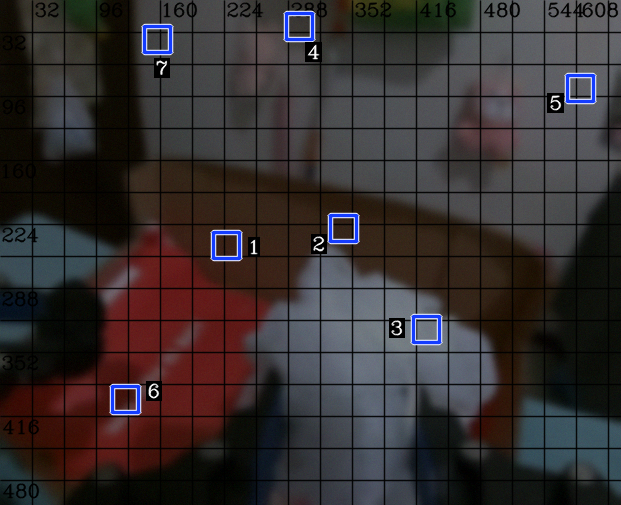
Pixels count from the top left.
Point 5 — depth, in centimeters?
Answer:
72.8
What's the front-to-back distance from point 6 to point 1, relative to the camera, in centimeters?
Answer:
8.2
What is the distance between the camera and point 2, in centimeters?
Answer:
27.8
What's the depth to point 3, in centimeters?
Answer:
11.4
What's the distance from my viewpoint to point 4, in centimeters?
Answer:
99.8
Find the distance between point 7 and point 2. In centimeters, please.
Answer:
144.1
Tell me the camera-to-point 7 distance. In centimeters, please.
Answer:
122.4
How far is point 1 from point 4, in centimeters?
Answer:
96.4
